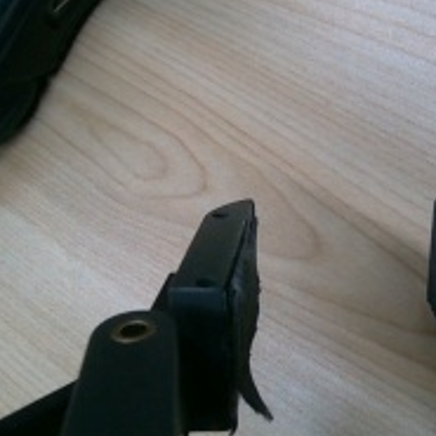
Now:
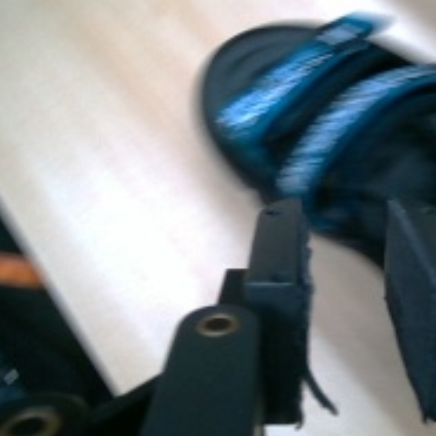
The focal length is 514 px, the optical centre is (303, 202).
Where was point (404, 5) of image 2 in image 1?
out of view
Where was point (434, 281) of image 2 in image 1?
on the gripper
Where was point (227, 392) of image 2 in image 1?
on the gripper
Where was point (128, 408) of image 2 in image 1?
on the gripper
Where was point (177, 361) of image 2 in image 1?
on the gripper
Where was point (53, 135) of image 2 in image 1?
out of view
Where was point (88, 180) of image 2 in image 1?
out of view
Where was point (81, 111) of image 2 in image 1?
out of view
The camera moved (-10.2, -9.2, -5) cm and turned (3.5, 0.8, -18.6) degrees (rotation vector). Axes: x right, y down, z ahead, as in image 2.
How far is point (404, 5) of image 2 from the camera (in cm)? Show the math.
Same point in image 1: out of view, so can't triangulate
Estimated depth ~ 25.5 cm
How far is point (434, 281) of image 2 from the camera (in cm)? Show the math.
Same point in image 1: it moves with the camera, so can't triangulate
Estimated depth ~ 7.5 cm
